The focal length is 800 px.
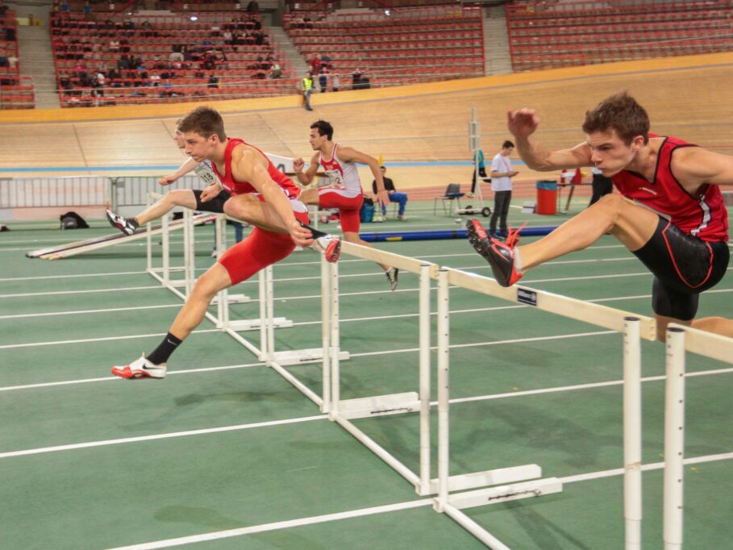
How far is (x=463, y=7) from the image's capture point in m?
42.2

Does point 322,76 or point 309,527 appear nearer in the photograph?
point 309,527

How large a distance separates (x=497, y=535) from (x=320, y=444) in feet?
5.48

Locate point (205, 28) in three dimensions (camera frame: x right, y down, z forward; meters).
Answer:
(-7.72, -11.80, 38.24)

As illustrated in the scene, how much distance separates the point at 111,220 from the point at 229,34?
30596 millimetres

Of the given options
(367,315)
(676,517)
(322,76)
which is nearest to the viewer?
(676,517)

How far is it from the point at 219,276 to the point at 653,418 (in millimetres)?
3338

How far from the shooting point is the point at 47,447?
5.28 m

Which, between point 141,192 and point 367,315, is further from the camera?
point 141,192

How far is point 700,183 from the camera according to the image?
3986 millimetres

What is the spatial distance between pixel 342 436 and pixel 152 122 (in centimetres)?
2769

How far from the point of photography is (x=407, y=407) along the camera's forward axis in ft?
19.7

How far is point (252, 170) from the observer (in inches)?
219

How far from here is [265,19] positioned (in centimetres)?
4163

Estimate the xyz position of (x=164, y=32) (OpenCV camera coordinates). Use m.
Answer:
(-9.36, -11.26, 37.11)

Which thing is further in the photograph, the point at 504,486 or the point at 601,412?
the point at 601,412

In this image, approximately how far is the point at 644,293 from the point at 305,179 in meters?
4.79

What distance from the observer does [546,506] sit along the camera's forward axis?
425 cm

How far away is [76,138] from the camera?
29162 mm

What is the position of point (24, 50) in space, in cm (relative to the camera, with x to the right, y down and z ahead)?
(-1455, -956, 3411)

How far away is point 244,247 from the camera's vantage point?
6.09m

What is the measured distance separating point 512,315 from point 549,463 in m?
4.62

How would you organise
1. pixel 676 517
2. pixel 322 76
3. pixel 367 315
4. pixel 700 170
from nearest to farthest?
1. pixel 676 517
2. pixel 700 170
3. pixel 367 315
4. pixel 322 76
